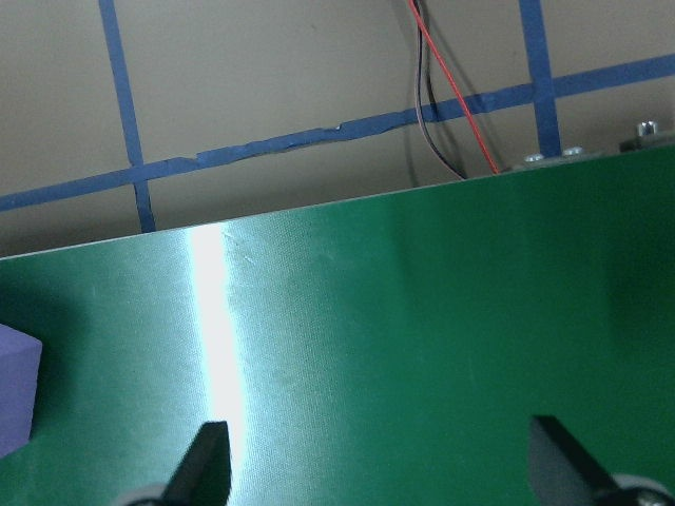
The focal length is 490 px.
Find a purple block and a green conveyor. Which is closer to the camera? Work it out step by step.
Purple block: pixel (19, 348), depth ≈ 23.4 cm
Green conveyor: pixel (378, 342), depth ≈ 21.0 cm
Compare the depths: 21.0 < 23.4
Answer: green conveyor
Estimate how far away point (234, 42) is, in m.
0.281
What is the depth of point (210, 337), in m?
0.227
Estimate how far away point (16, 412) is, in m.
0.238
